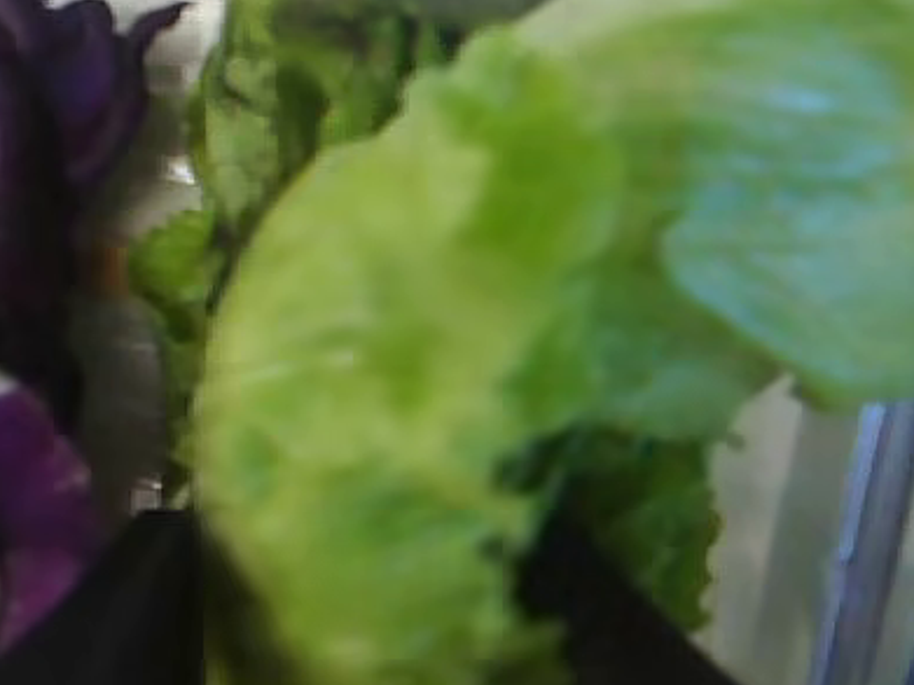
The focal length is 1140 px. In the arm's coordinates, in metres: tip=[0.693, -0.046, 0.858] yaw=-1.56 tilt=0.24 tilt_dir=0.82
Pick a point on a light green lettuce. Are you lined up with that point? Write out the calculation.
Light green lettuce: pixel (400, 510)
Going straight down, the gripper lands at: (357, 602)
Offset right in the picture ≈ 0.008 m
Offset up in the picture ≈ 0.023 m
Picture right, in the arm's axes = (cos(yaw), sin(yaw)) = (cos(-1.56), sin(-1.56)) = (0.011, -1.000)
Picture up, in the arm's axes = (-sin(yaw), cos(yaw)) = (1.000, 0.011)
Move = offset right × picture right + offset up × picture up = 0.008 × (0.011, -1.000) + 0.023 × (1.000, 0.011) = (0.023, -0.008) m
Target = tip + move = (0.693, -0.046) + (0.023, -0.008) = (0.716, -0.054) m
Length of the move = √(0.023² + (-0.008)²) = 0.024 m
Lined up (within 0.02 m)? 0.024 ≥ 0.02, so no
